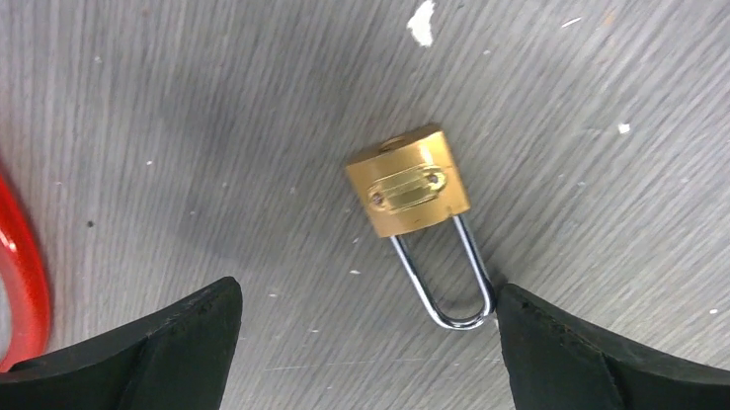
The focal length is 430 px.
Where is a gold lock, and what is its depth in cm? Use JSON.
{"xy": [403, 175], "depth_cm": 12.0}
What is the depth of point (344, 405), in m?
0.193
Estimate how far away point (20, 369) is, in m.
0.073
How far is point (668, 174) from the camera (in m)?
0.124
